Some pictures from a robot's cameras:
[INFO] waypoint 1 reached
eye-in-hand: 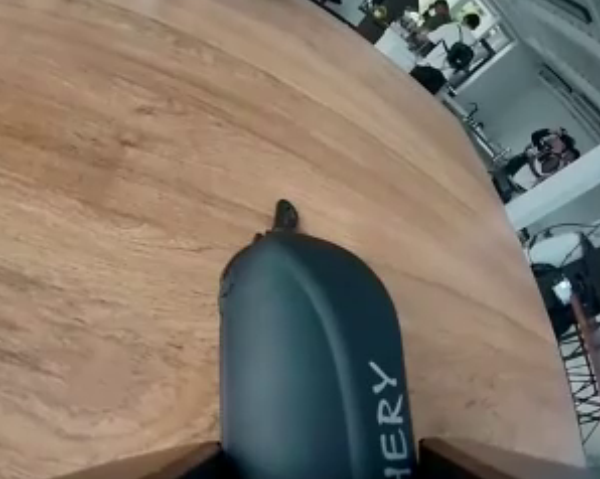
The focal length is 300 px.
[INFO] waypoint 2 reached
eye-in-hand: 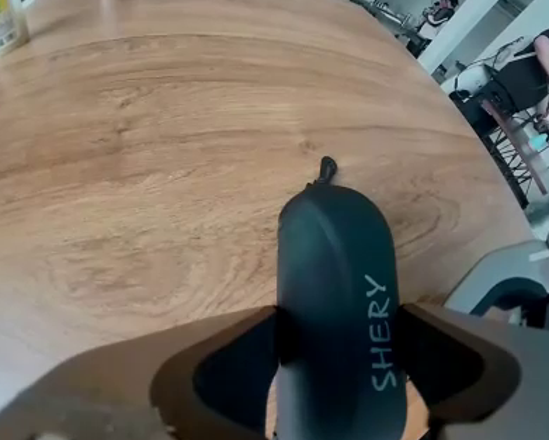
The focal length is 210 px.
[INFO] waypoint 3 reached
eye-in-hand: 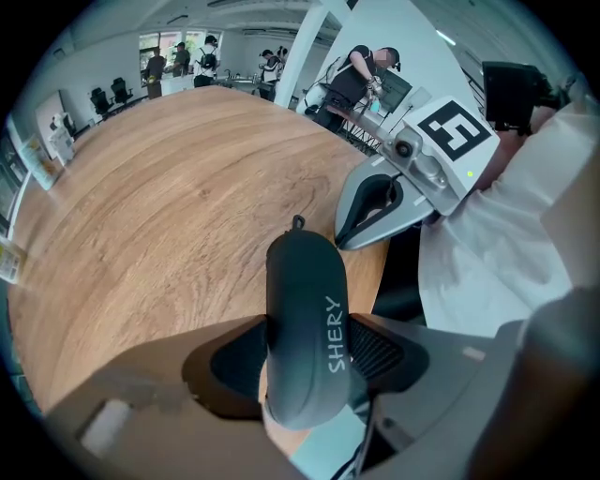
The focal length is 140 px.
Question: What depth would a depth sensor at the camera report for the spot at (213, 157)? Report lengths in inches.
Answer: 7.3

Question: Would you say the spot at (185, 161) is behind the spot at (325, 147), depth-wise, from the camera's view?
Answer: no

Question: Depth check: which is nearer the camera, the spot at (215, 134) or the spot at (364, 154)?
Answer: spot at (215, 134)

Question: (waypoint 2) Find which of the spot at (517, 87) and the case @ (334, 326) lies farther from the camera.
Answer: spot at (517, 87)

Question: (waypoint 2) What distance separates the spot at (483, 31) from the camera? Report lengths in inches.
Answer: 65.4

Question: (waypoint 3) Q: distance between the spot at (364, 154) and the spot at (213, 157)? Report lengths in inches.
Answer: 17.6

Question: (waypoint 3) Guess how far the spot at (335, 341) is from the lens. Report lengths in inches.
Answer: 2.8

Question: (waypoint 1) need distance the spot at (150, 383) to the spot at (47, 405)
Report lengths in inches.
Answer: 1.4

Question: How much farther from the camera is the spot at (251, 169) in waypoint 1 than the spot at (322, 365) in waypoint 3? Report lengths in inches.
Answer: 4.8

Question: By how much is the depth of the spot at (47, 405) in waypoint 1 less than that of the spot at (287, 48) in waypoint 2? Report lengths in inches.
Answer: 6.6

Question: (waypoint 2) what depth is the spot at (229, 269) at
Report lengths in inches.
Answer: 5.2

